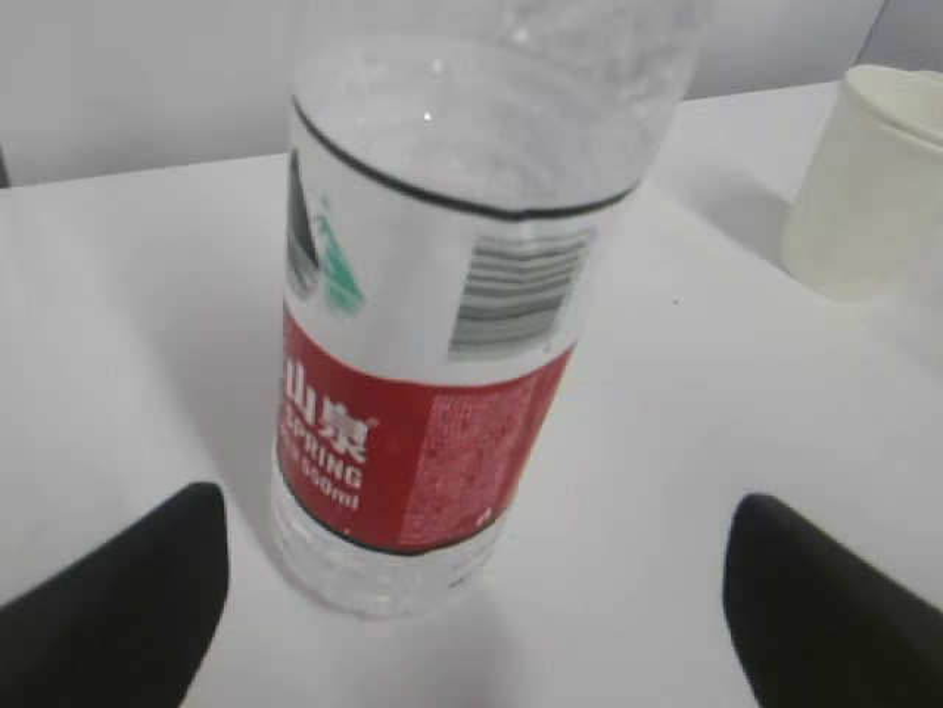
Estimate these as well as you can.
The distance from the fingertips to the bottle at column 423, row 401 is 25mm.
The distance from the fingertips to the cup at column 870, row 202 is 270mm.
